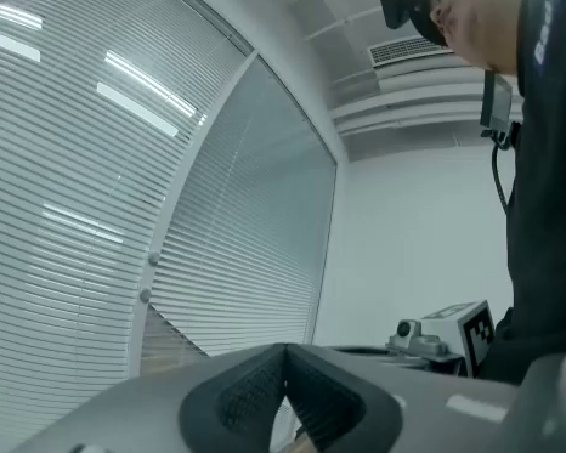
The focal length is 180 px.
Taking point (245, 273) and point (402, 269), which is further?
point (402, 269)

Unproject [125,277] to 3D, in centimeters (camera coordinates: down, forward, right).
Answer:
(11.3, 36.9, -39.8)

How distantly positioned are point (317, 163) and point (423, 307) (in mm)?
1069

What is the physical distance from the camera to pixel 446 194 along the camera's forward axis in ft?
3.39

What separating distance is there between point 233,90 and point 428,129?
5.622 feet

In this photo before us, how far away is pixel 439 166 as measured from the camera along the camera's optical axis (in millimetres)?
1155

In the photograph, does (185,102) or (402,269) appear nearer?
(185,102)

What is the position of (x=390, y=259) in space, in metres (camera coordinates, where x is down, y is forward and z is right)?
(0.186, 1.013, 0.661)

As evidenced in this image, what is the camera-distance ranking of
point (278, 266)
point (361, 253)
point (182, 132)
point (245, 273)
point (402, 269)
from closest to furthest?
point (182, 132)
point (245, 273)
point (278, 266)
point (402, 269)
point (361, 253)

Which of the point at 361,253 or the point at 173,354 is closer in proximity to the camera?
the point at 173,354

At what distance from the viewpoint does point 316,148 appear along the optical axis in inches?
45.89

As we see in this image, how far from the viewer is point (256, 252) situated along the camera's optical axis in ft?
2.29

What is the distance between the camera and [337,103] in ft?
5.06

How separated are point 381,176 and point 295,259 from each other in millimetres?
1014

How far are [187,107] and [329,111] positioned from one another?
122.0 cm

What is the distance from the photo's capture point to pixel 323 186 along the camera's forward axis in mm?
1188

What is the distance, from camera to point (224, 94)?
0.63m

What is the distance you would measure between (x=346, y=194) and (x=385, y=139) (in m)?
0.73

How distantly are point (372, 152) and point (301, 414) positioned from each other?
5.897ft

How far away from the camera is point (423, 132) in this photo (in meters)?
1.37

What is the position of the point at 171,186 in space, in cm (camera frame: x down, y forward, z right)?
(-11.7, 46.3, -30.1)

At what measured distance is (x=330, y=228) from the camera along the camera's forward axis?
46.62 inches

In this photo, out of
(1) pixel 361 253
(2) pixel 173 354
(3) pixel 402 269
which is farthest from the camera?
(1) pixel 361 253
